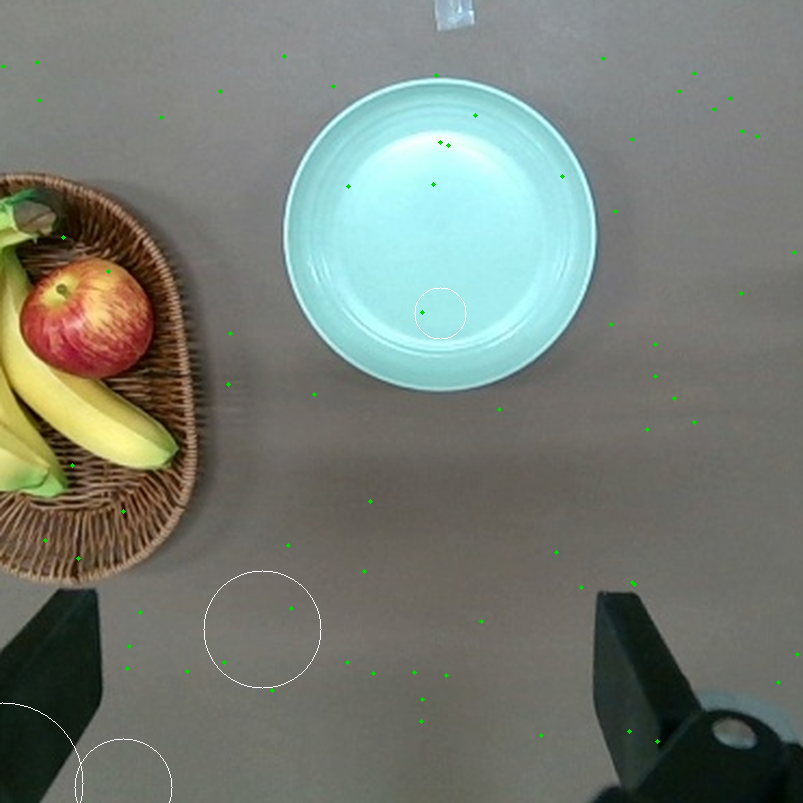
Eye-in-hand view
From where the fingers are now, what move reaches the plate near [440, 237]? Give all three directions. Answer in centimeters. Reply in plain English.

Reaching the plate near [440, 237] means the fingers travel 3.4 cm right, 6.5 cm up and 39.1 cm forward.

